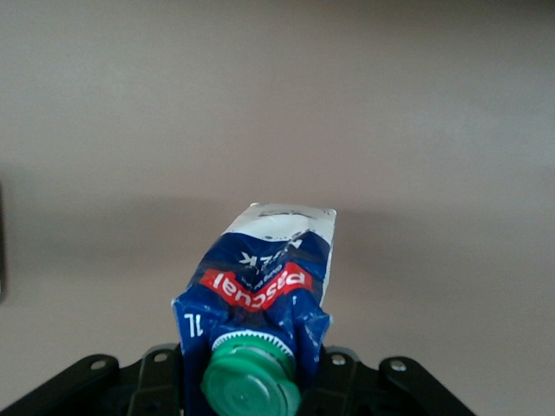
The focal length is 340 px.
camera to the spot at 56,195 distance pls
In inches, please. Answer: 18.8
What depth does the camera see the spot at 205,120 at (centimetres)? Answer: 46.4
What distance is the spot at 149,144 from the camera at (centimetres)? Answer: 46.8
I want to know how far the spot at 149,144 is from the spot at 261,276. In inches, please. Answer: 15.4
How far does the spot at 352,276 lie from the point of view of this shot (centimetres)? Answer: 52.4
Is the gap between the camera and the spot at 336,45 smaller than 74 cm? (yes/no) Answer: yes
